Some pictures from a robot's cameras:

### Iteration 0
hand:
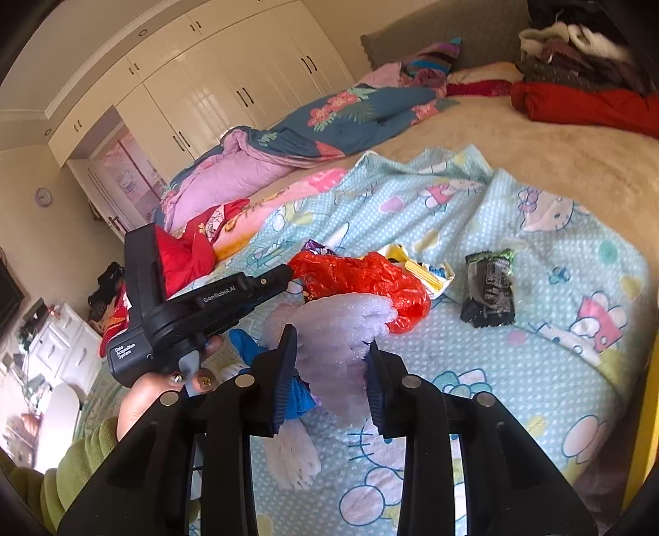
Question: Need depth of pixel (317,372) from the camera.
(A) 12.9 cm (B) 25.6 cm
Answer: (A) 12.9 cm


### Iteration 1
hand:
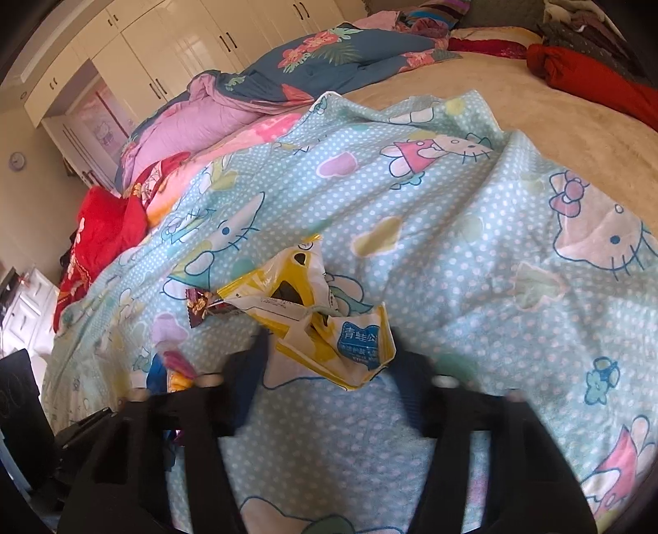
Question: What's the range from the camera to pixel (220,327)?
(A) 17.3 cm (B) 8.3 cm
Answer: (A) 17.3 cm

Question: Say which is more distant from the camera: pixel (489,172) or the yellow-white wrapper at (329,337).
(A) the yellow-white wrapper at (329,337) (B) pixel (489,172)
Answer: (B) pixel (489,172)

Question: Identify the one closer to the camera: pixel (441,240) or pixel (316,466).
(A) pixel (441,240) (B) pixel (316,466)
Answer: (B) pixel (316,466)

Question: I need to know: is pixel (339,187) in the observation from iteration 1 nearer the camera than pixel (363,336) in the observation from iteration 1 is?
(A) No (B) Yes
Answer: (A) No


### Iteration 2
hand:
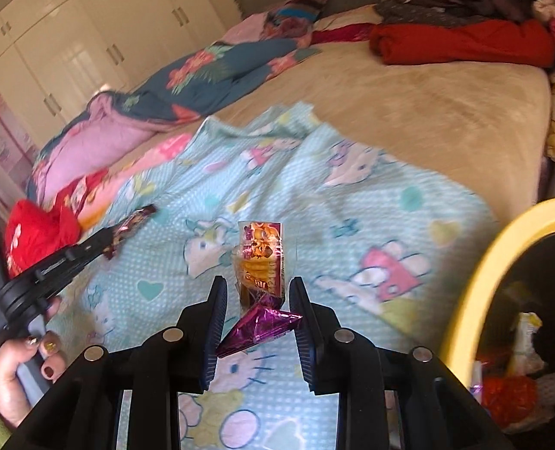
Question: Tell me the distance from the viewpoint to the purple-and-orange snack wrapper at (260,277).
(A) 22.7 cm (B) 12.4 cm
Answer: (B) 12.4 cm

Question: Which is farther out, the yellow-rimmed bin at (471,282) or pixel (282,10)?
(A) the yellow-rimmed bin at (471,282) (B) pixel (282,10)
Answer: (B) pixel (282,10)

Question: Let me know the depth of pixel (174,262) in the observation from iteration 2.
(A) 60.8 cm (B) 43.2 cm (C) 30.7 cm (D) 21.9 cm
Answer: (C) 30.7 cm

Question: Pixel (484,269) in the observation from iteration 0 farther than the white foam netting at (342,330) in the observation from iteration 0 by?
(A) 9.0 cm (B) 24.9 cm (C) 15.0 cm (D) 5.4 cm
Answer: (D) 5.4 cm

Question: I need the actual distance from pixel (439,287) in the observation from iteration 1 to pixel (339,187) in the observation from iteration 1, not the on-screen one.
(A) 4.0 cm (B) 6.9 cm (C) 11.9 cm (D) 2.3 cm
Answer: (C) 11.9 cm

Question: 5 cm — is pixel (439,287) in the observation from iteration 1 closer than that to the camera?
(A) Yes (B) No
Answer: (B) No

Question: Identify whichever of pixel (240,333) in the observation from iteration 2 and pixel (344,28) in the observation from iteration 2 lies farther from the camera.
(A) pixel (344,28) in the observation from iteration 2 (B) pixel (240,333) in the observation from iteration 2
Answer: (A) pixel (344,28) in the observation from iteration 2

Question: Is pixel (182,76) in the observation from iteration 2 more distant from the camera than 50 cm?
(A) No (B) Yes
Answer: (B) Yes

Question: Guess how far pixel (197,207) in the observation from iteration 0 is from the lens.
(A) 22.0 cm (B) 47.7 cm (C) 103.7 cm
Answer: (C) 103.7 cm

